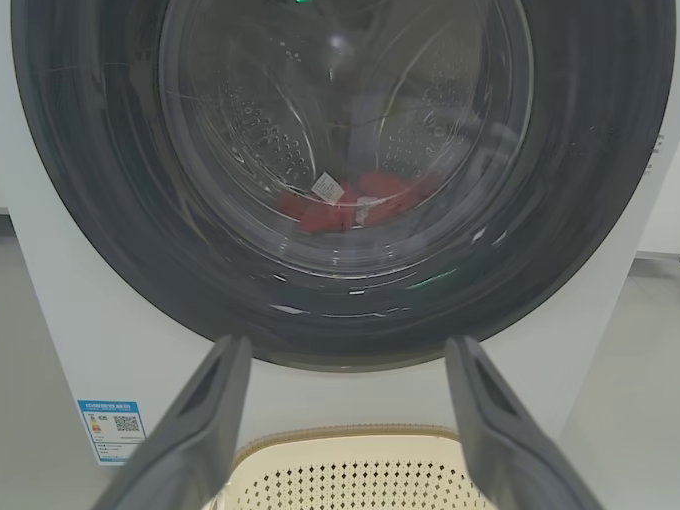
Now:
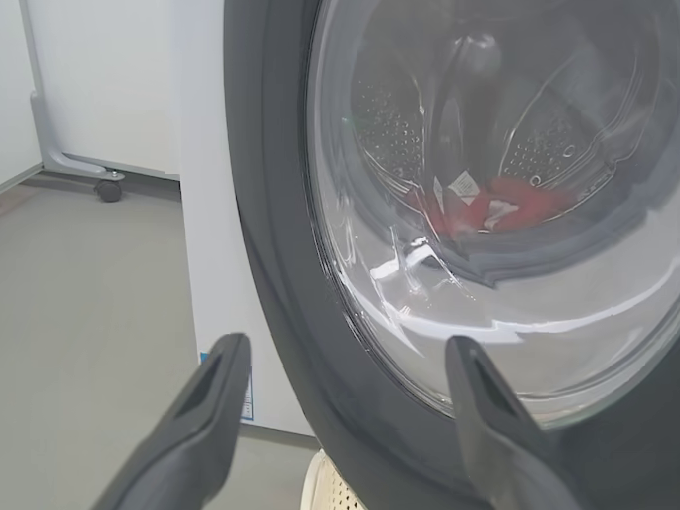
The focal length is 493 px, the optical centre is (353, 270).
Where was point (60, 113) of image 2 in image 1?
out of view
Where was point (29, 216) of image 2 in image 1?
out of view
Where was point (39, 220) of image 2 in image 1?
out of view
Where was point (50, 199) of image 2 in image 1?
out of view
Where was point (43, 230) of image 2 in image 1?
out of view
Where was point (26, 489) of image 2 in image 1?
out of view
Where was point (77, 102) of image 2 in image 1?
out of view
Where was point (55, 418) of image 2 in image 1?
out of view
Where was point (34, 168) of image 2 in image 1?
out of view
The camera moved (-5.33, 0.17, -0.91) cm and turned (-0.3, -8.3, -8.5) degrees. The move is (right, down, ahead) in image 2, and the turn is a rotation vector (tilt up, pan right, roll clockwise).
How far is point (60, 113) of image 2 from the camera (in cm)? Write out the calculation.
In image 1: out of view, so can't triangulate
Estimated depth ≈ 104.5 cm
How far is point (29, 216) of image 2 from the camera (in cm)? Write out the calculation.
In image 1: out of view, so can't triangulate
Estimated depth ≈ 100.3 cm
